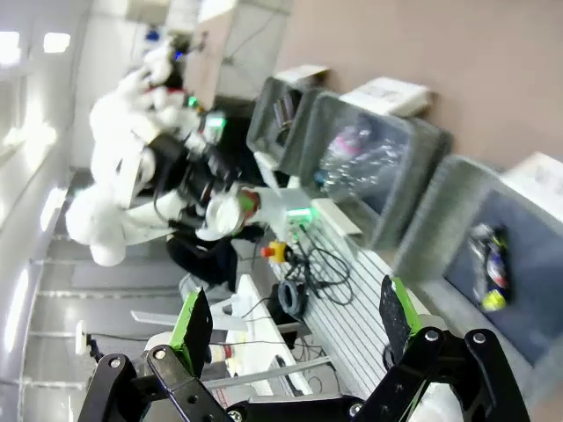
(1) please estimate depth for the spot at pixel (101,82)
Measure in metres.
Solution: ~4.423 metres
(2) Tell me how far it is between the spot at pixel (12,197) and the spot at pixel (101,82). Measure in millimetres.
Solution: ~2955 millimetres
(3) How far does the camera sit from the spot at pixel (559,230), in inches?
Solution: ~11.4 inches
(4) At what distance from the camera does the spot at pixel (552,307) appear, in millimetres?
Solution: ~291 millimetres
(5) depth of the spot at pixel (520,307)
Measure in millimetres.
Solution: ~337 millimetres
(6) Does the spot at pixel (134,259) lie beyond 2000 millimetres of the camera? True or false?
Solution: true
